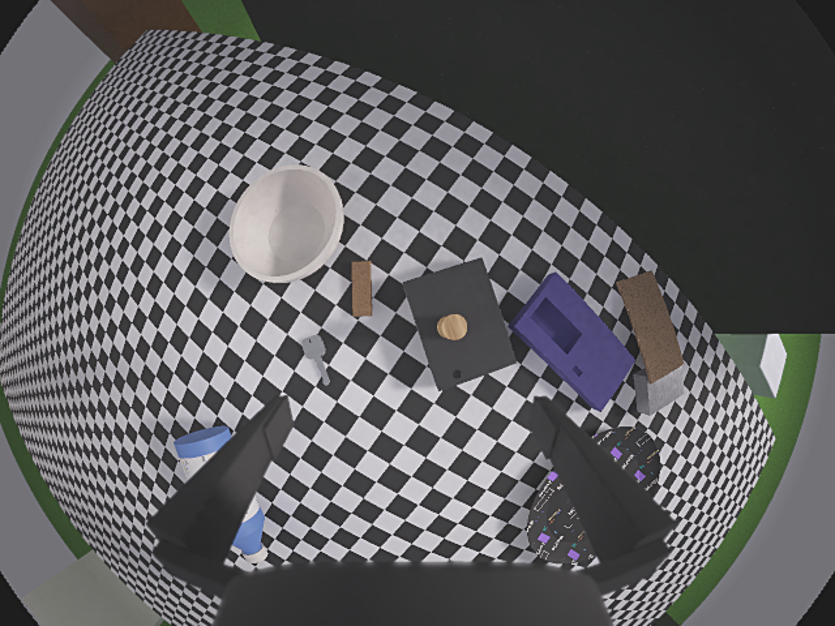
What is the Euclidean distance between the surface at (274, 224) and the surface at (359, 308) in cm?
about 12.9 centimeters
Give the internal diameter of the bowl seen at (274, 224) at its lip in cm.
about 10.5 centimeters
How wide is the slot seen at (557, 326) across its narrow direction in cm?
about 2.7 centimeters
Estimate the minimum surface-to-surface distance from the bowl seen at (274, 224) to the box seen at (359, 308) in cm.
about 2.3 centimeters
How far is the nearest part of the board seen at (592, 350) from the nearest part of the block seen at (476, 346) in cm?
about 0.9 centimeters
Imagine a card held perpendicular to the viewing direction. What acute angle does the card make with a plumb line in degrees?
about 87 degrees
